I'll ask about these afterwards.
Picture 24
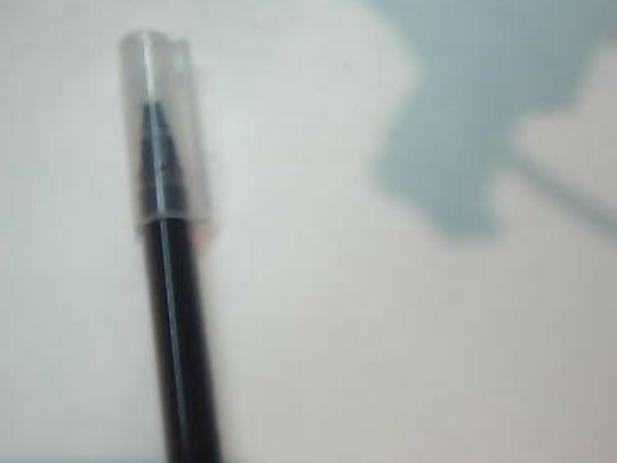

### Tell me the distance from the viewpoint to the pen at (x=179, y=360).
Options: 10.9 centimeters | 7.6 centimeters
10.9 centimeters

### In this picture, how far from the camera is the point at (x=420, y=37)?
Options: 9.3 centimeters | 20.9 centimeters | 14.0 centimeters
14.0 centimeters

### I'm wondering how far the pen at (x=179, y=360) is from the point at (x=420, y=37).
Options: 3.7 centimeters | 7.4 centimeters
7.4 centimeters

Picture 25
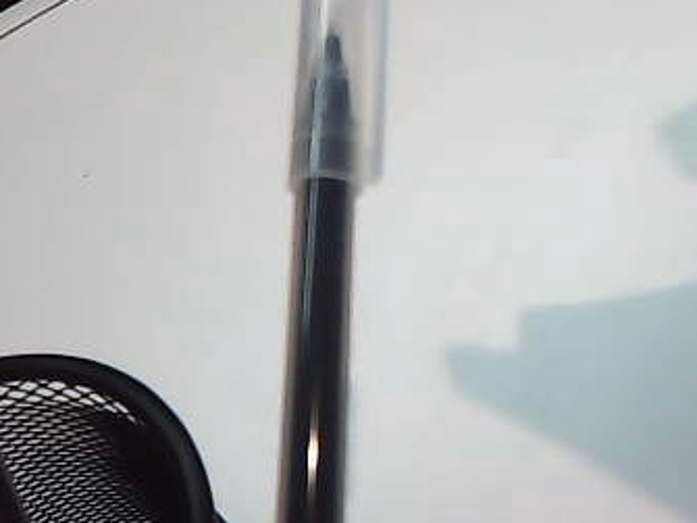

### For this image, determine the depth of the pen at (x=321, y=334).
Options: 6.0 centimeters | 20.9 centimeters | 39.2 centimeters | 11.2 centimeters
11.2 centimeters

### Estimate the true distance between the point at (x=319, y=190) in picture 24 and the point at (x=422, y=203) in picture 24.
1.7 centimeters

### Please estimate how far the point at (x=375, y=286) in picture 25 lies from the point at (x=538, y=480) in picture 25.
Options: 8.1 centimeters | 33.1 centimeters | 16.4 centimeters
8.1 centimeters

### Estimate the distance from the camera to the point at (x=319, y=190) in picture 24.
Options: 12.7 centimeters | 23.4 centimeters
12.7 centimeters

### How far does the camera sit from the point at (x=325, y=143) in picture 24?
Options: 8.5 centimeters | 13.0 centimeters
13.0 centimeters

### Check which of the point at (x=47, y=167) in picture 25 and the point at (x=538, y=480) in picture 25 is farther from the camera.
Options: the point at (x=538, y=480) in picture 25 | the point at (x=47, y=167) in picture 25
the point at (x=47, y=167) in picture 25

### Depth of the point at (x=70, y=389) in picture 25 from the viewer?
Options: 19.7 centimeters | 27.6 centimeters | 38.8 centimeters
19.7 centimeters

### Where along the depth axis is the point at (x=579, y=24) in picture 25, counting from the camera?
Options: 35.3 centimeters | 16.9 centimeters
35.3 centimeters

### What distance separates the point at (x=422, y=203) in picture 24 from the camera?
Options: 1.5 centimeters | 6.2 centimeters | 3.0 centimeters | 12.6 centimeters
12.6 centimeters

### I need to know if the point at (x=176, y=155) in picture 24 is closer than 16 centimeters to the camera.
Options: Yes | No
Yes

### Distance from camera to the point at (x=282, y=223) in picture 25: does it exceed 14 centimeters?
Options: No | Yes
Yes

